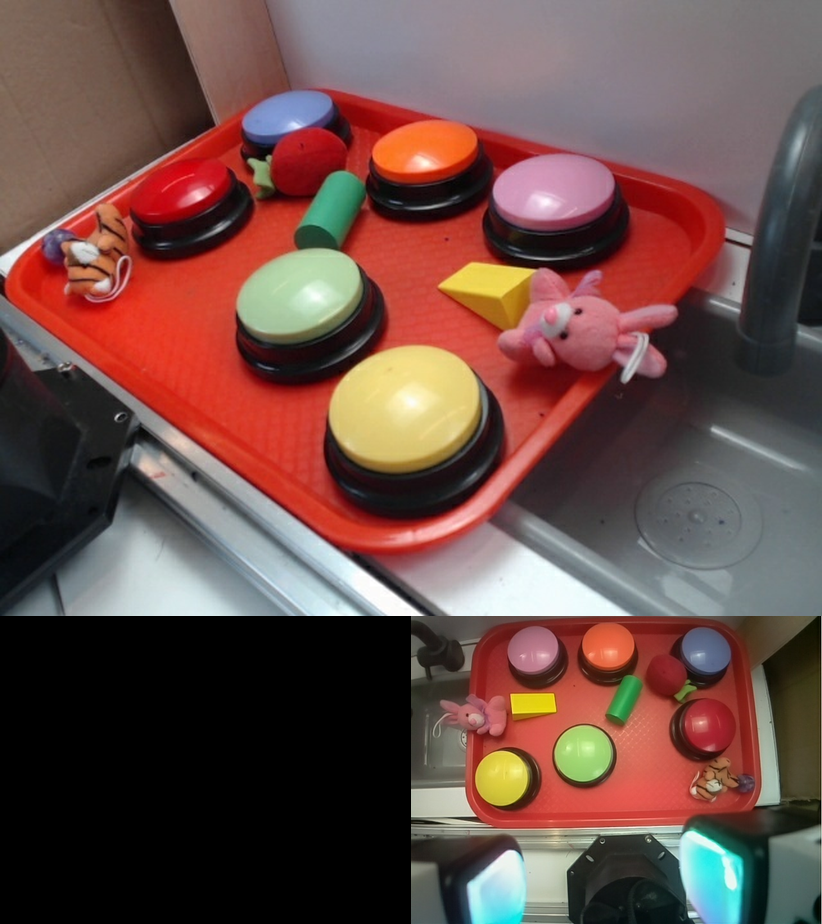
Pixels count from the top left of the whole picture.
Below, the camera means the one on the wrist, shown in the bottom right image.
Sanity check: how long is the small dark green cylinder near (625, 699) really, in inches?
About 2.6 in, I think.
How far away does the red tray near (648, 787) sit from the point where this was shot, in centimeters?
Estimated at 29.7 cm.
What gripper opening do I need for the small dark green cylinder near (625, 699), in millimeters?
Something like 29 mm.
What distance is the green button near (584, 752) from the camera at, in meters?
I'd say 0.265 m.
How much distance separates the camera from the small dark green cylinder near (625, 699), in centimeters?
27.7 cm, roughly.
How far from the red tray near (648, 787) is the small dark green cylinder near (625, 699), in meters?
I'd say 0.122 m.
